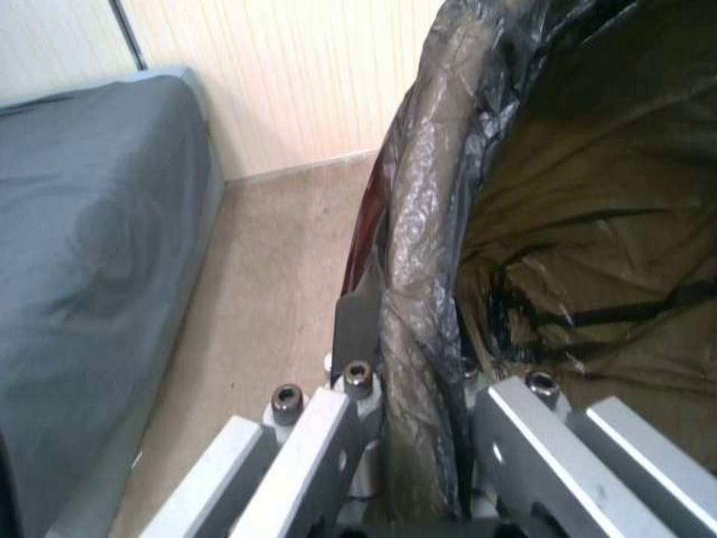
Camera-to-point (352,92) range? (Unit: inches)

39.7 inches

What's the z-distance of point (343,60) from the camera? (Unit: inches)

37.7 inches

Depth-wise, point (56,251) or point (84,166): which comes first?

point (56,251)

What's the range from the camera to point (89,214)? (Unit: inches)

22.3 inches

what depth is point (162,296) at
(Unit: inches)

26.8 inches

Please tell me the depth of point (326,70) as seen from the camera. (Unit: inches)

38.3 inches

